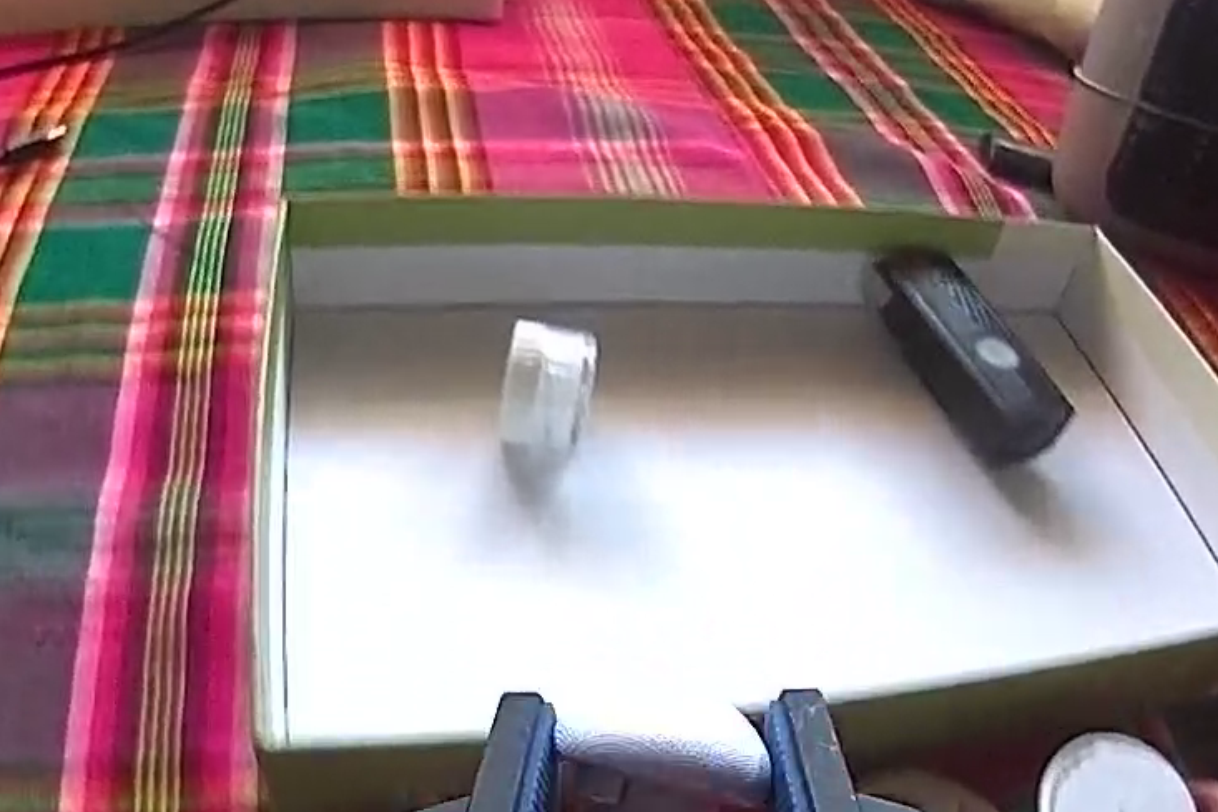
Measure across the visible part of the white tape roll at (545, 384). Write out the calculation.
Physical span ≈ 3.6 cm
Edge pixels: (531, 480), (559, 327)
Span in the image = sqrt((559 - 531)^2 + (480 - 327)^2) = 156 px
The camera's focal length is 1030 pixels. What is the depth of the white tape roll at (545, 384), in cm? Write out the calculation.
Depth = focal length * physical span / span in the image = 1030 * 3.6 / 156 = 23.8 cm
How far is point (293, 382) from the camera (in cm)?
23.6
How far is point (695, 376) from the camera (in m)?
0.262
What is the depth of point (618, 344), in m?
0.266
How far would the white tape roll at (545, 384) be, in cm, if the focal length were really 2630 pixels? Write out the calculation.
Depth = focal length * physical span / span in the image = 2630 * 3.6 / 156 = 60.7 cm
